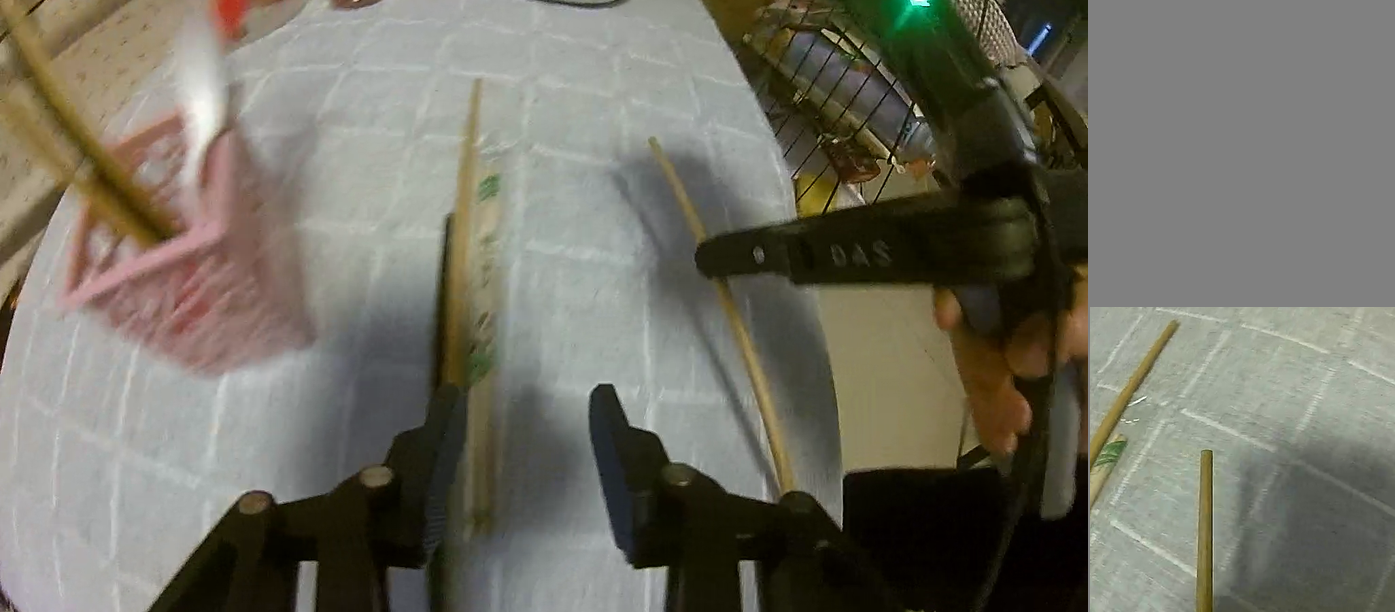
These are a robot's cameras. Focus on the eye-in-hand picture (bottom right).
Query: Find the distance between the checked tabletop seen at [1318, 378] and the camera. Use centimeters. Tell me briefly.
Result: The checked tabletop seen at [1318, 378] has a depth from the camera of 19.5 cm.
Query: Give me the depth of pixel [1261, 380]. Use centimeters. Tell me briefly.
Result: Pixel [1261, 380] has a depth from the camera of 20.0 cm.
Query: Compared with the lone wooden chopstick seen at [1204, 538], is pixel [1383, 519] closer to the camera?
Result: Nope.
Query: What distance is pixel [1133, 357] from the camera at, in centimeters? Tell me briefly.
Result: The distance from the camera to pixel [1133, 357] is 22.4 cm.
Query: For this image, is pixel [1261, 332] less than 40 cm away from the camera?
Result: Yep.
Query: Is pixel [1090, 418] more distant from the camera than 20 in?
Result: Nope.
